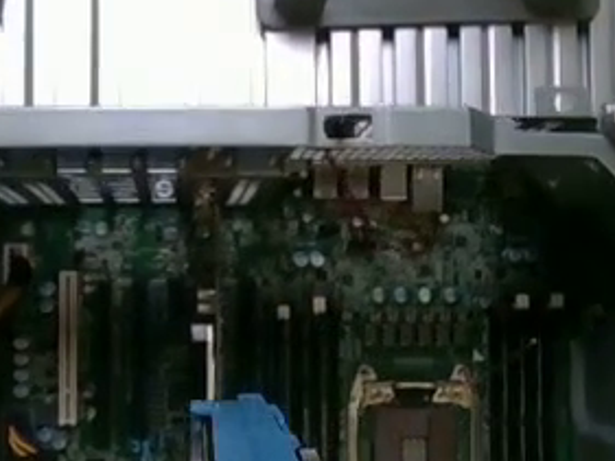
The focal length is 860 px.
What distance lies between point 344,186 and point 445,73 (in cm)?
10.7

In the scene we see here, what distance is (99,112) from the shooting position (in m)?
0.344

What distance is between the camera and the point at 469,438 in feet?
1.671

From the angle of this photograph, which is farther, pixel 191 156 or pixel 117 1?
pixel 117 1

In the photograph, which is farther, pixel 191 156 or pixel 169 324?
pixel 169 324

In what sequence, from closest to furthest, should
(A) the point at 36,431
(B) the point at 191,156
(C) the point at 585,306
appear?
1. (B) the point at 191,156
2. (A) the point at 36,431
3. (C) the point at 585,306

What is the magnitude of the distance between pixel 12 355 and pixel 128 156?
170mm

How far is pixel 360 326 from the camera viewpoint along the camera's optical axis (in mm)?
506

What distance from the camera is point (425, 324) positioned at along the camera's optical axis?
509 mm

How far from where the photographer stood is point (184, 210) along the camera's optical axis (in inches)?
19.63

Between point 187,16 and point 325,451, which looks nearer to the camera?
point 325,451

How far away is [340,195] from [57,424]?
0.208 metres

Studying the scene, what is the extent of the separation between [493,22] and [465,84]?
4.1 cm

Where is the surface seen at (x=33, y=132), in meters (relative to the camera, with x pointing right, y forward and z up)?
(-0.110, 0.338, 0.040)

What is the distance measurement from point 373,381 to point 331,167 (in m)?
0.125

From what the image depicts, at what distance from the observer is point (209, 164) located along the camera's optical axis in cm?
38.3

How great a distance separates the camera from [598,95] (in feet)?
1.850

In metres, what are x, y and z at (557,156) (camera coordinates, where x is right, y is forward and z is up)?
(0.106, 0.392, 0.031)

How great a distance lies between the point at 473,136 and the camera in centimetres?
37.0

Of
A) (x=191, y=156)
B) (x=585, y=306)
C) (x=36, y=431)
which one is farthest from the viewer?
(x=585, y=306)

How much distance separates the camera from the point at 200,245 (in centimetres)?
49.7

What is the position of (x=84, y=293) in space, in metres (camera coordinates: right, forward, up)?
(-0.127, 0.478, -0.036)

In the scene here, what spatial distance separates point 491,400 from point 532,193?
12.3 cm
